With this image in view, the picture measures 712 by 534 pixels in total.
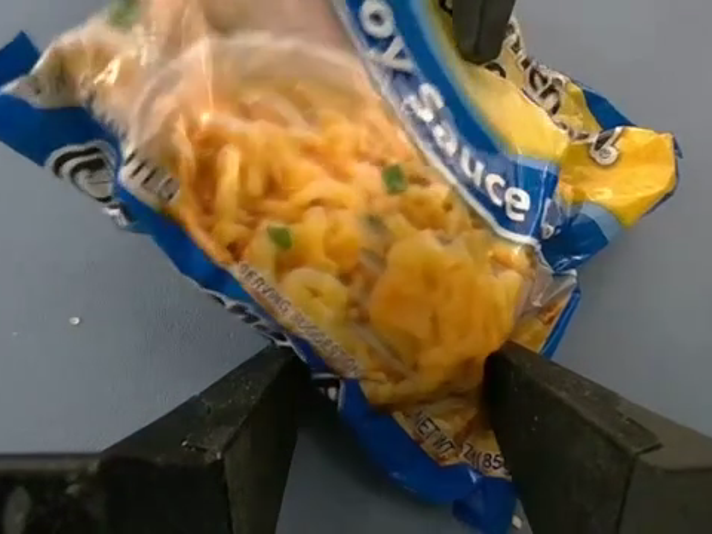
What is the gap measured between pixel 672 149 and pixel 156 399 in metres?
0.13

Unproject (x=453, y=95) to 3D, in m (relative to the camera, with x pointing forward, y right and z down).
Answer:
(0.090, 0.018, -0.032)

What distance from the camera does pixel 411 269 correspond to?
8.4 centimetres

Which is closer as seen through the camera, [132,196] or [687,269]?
[132,196]

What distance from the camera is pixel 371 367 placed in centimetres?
8.7

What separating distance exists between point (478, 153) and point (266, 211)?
42 millimetres

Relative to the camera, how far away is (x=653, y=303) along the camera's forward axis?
0.411 feet

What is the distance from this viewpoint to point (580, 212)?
0.11 meters

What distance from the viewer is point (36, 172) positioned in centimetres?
12.0

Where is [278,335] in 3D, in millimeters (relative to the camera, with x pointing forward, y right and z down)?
(89, -14, 13)

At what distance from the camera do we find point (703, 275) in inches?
5.21

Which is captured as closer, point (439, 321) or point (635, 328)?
point (439, 321)

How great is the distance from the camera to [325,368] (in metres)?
0.09

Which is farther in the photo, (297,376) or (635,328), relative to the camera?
(635,328)

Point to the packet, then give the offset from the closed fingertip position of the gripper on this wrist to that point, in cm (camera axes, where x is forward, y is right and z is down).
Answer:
[346, 254], offset (-2.7, -1.0, -2.2)

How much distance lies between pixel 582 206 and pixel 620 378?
0.04 m

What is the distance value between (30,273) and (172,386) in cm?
4.3

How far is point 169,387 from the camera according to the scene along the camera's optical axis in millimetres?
102
